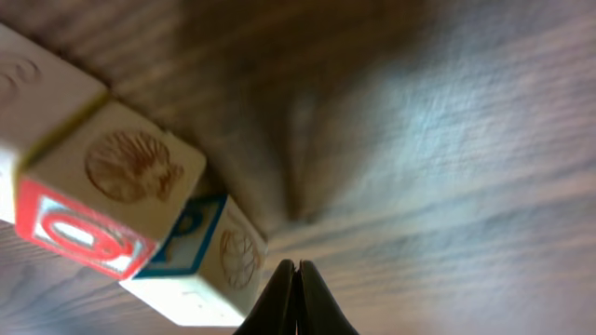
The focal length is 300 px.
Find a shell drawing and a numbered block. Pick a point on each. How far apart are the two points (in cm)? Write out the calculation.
Shell drawing: at (131, 171), depth ≈ 7.3 cm
Numbered block: at (106, 186), depth ≈ 6.8 cm
Offset in the image plane ≈ 0.5 cm
Depth offset = 7.3 - 6.8 = 0.5 cm
Distance = √(offset in the image plane² + depth offset²) = √(0.5² + 0.5²) = 0.7 cm
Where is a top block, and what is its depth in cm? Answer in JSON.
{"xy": [48, 92], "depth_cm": 6.8}
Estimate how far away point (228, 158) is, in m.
0.09
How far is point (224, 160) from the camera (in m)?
0.09
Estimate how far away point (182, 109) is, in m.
0.08
